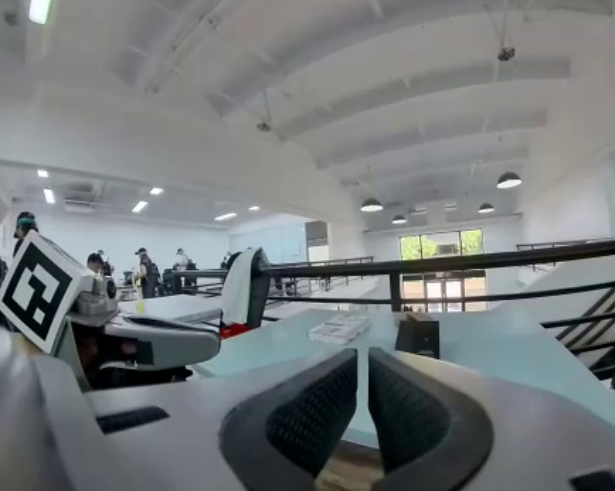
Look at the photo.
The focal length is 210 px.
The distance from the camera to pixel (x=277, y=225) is 20.8 ft.
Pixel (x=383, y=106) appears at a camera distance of 11.0 ft.
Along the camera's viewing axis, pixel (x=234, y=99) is 10.3 ft out.
